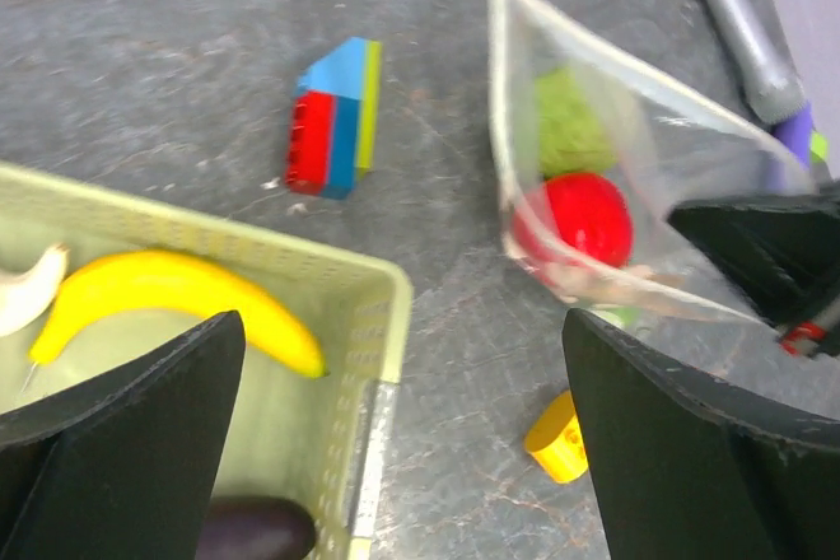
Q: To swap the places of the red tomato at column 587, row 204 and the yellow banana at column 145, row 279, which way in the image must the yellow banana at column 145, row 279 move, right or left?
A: Right
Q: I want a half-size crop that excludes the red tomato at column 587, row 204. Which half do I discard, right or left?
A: Right
